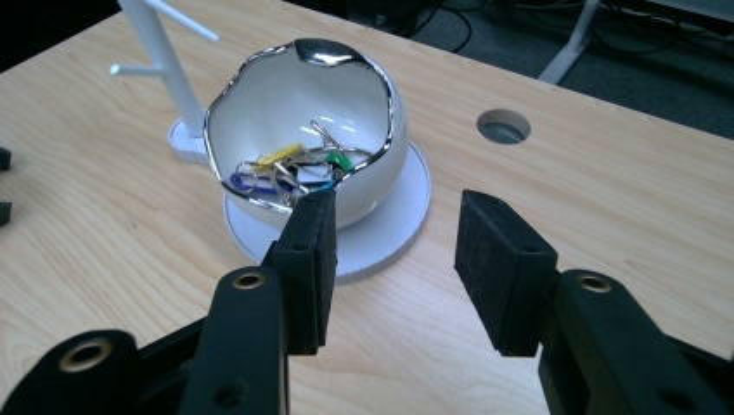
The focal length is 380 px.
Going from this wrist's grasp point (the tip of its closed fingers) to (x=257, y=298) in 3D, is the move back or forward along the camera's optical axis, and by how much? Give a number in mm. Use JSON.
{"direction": "back", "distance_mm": 47}

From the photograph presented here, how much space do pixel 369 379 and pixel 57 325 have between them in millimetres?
224

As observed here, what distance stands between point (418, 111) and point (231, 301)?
0.34m

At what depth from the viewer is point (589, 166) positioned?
12.73 inches

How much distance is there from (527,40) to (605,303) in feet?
5.80

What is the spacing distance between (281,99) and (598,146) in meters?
0.28

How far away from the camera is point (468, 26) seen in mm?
1635

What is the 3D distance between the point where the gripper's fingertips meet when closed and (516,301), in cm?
4.4

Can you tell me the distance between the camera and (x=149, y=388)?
62 millimetres

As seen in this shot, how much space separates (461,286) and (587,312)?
21.0 cm

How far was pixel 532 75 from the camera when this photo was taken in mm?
1425

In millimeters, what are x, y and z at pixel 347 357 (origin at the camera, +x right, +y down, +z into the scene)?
(-12, 97, 241)

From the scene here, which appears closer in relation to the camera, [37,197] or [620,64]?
[37,197]

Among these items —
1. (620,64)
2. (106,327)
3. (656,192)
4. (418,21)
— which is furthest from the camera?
(418,21)

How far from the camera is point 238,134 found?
27.9 centimetres

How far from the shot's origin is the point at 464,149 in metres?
0.34

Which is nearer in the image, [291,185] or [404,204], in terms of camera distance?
[291,185]

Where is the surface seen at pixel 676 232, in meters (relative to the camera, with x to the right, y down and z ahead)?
(0.234, 0.019, 0.282)

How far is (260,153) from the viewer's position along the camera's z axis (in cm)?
29.7

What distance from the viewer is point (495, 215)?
90 mm

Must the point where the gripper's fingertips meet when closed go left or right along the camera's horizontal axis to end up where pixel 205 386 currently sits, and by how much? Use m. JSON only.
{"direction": "left", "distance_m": 0.030}

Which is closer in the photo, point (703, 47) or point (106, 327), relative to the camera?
point (106, 327)

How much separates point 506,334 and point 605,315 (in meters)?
0.02

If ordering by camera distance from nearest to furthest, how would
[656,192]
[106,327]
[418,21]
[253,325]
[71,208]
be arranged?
1. [253,325]
2. [106,327]
3. [656,192]
4. [71,208]
5. [418,21]

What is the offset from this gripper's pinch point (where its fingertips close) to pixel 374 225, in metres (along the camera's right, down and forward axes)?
(-0.002, 0.007, 0.170)

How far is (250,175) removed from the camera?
0.864ft

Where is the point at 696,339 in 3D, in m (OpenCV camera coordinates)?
(0.209, 0.084, 0.236)
